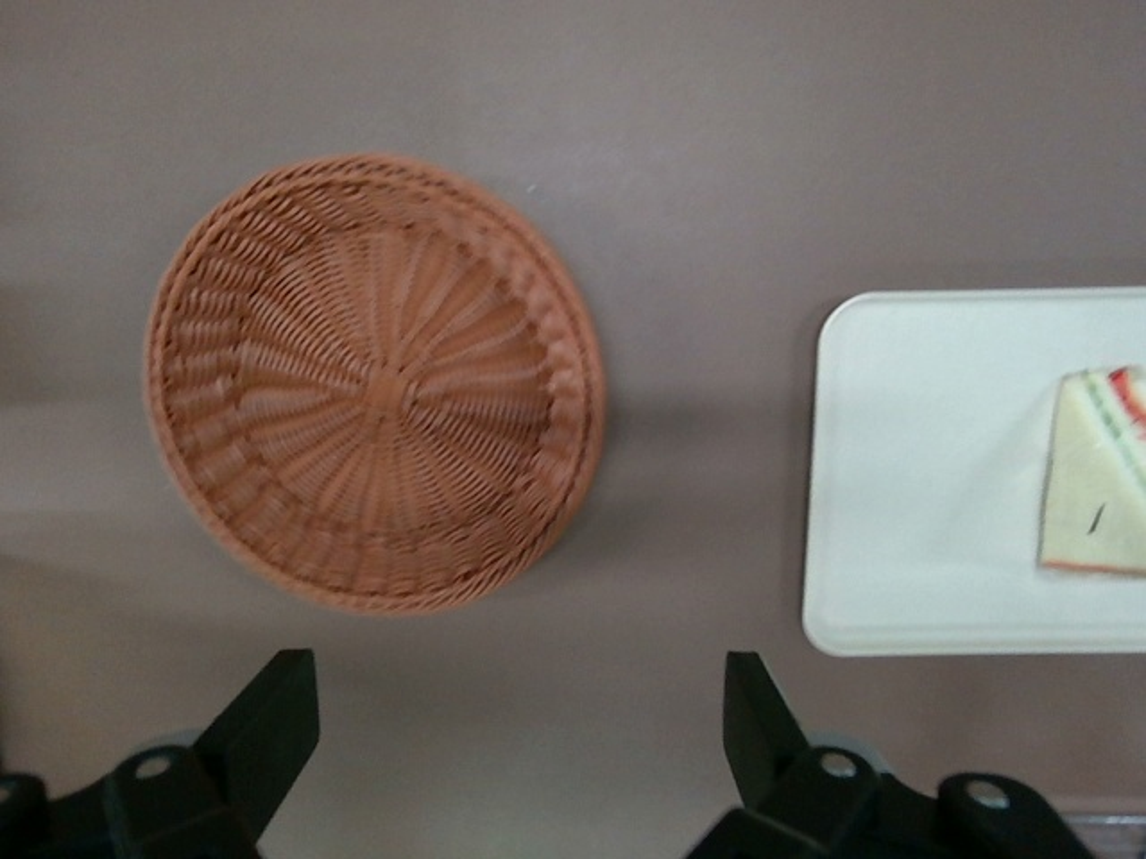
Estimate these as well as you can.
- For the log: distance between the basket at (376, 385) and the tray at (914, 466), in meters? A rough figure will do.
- 0.38 m
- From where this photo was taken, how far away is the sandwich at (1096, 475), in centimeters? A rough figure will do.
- 49 cm
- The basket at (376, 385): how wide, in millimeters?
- 289 mm
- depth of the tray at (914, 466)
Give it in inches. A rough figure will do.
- 19 in
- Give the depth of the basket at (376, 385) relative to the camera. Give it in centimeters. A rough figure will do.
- 48 cm
